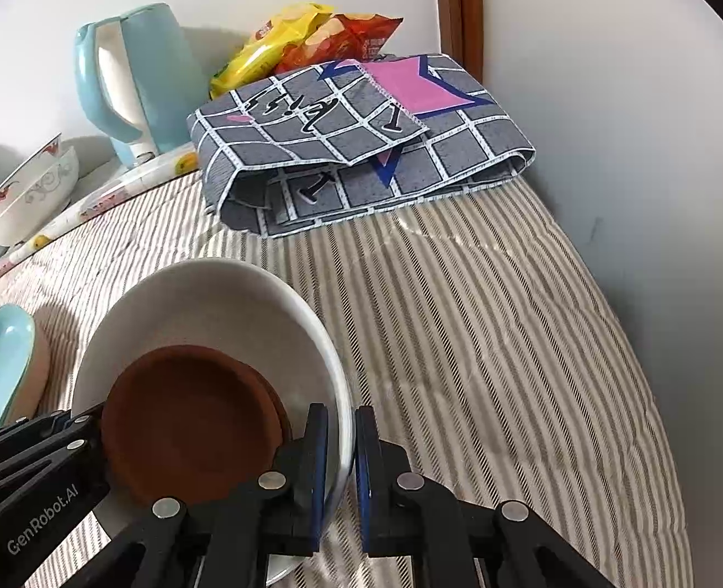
Of the spot at <171, 377> and the spot at <284, 484>, the camera is farther from the spot at <171, 377>.
Of the spot at <93, 315> and the spot at <529, 418>, the camera is farther from the spot at <93, 315>.
Of the spot at <505, 304> and the spot at <136, 486>, the camera is farther from the spot at <505, 304>.
Along the camera's viewing axis, the spot at <562, 390> is 156 mm out.
As the crow flies, the spot at <505, 304> to the spot at <136, 486> is 209 mm.
